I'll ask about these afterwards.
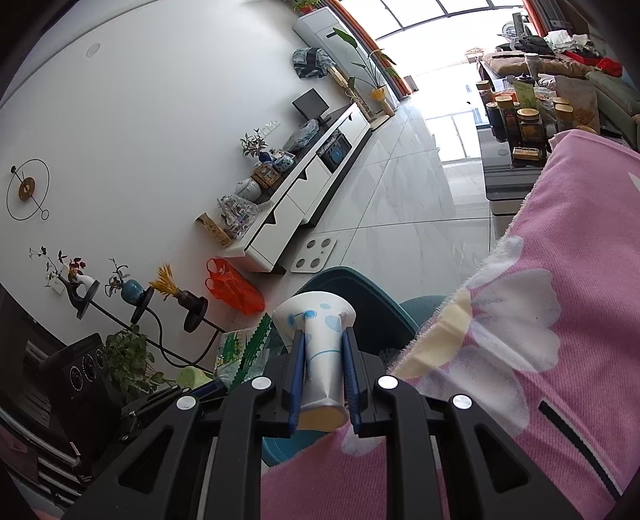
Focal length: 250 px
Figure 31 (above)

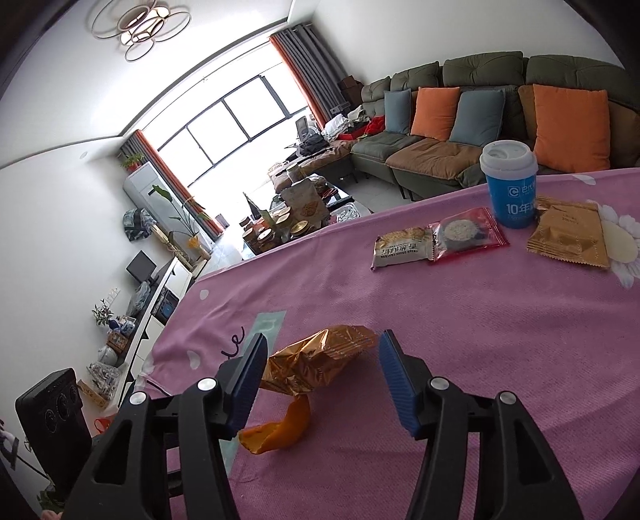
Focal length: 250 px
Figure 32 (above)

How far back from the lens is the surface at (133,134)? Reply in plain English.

It's about 2.21 m away.

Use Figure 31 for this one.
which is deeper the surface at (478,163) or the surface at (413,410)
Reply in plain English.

The surface at (478,163) is deeper.

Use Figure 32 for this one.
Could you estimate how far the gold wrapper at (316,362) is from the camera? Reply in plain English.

That's 0.13 m.

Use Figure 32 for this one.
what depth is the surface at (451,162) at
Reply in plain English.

Maybe 0.91 m.

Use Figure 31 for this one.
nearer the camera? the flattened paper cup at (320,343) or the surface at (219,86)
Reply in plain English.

The nearer one is the flattened paper cup at (320,343).

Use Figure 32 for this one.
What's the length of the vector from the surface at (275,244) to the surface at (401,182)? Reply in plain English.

Straight line: 0.89 m.

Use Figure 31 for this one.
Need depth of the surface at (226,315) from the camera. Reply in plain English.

1.55 m from the camera.

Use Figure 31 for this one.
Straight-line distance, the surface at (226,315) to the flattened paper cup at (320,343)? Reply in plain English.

Roughly 1.59 m.

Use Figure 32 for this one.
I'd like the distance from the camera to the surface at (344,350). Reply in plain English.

I'd say 0.13 m.

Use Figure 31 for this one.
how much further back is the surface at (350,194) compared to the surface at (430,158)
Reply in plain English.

Around 0.28 m deeper.

